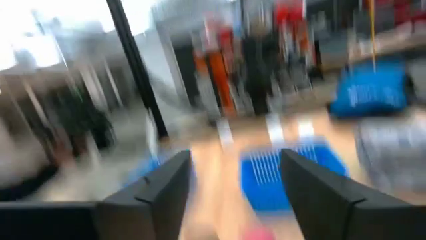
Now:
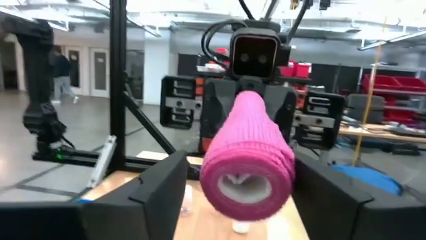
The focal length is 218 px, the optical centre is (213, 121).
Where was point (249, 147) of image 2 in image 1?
moved
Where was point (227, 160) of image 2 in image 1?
moved
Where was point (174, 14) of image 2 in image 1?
out of view
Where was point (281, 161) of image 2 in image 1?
moved
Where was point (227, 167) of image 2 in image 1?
moved
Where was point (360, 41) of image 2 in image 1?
out of view
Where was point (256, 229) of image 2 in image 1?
[291, 138]
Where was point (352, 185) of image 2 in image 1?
on the gripper
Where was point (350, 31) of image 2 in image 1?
out of view
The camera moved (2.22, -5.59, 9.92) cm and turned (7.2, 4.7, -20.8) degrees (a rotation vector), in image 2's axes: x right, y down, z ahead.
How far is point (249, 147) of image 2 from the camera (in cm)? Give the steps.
Match in image 1: it moved, so can't triangulate
Depth by eye: about 8.1 cm
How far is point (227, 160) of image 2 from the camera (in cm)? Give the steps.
Match in image 1: it moved, so can't triangulate
Depth by eye: about 8.0 cm
